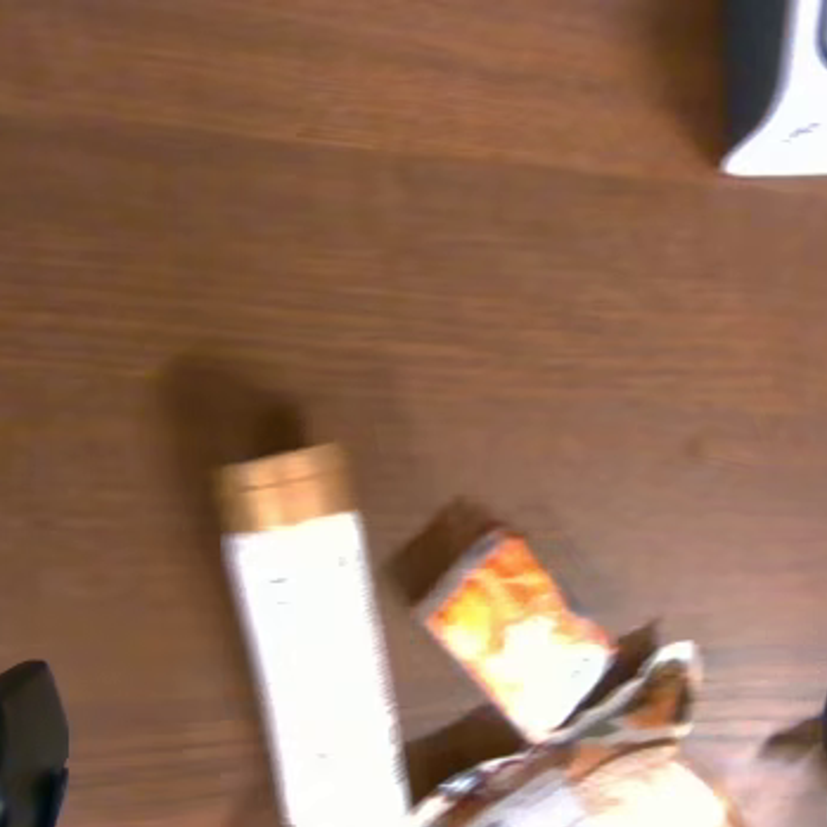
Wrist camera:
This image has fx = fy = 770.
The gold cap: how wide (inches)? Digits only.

1.0

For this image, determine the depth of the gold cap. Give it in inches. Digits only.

10.8

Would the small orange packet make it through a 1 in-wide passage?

No

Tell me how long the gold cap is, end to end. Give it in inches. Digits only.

1.8

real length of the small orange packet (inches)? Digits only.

3.1

